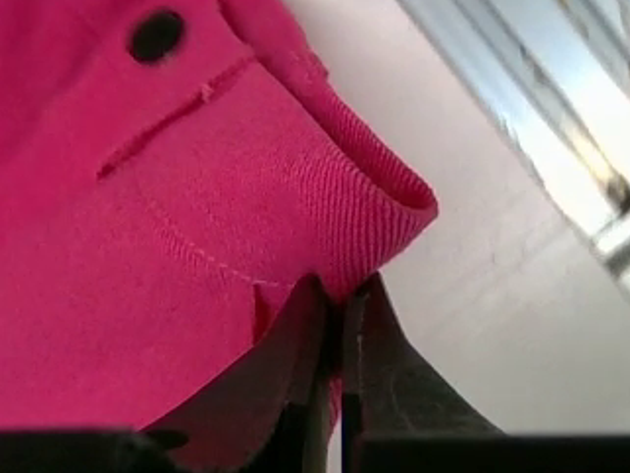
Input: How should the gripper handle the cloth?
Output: Pinch the folded edge gently and lift slowly so the fabric doesn't snag or stretch.
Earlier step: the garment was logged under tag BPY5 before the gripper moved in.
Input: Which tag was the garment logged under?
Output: The garment was logged under tag BPY5.
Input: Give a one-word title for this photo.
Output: Fabric
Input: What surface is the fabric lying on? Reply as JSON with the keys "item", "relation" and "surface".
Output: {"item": "pink fabric", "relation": "on", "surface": "white surface"}
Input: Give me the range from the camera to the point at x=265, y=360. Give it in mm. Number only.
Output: 100
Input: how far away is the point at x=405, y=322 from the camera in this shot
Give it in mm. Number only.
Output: 314
